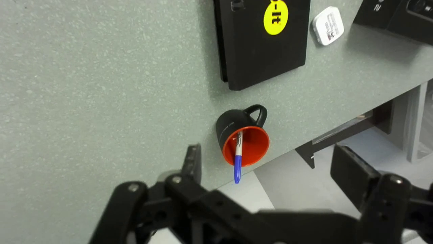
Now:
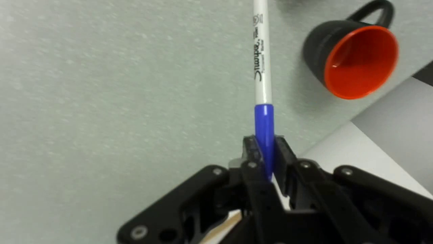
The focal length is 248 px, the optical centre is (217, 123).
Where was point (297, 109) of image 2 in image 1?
[208, 162]
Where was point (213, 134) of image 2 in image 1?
[139, 169]
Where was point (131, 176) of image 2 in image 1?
[52, 193]
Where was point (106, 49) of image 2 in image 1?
[68, 89]
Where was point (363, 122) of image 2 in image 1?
[261, 172]
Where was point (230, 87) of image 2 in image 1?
[162, 136]
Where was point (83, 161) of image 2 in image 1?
[7, 173]
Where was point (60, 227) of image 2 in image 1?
out of view
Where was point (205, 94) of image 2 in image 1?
[140, 138]
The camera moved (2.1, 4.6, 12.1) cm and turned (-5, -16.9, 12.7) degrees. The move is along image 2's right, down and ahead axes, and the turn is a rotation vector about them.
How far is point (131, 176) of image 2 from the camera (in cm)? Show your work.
Same point in image 1: (52, 193)
Lens distortion: small
Corrected for the turn = (52, 193) rotated by (5, 16.9, -12.7) degrees = (158, 185)
Disparity in x = 158 - 131 = 27 px
Pixels from centre = 158 - 217 = -59 px
Depth = (focal length * move right - pixels from centre * move ahead) / disparity = (248 * 2.1 - (-59) * 12.1) / 27 = (520.8 - (-713.9)) / 27 = 1234.7 / 27 = 45.7 cm
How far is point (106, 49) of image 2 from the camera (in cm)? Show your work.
Same point in image 1: (68, 89)
Lens distortion: small
Corrected for the turn = (68, 89) rotated by (5, 16.9, -12.7) degrees = (148, 95)
Disparity in y = 95 - 49 = 46 px
Pixels from centre = 95 - 123 = -28 px
Depth = (focal length * move down - pixels from centre * move ahead) / disparity = (248 * 4.6 - (-28) * 12.1) / 46 = (1140.8 - (-338.8)) / 46 = 1479.6 / 46 = 32.2 cm
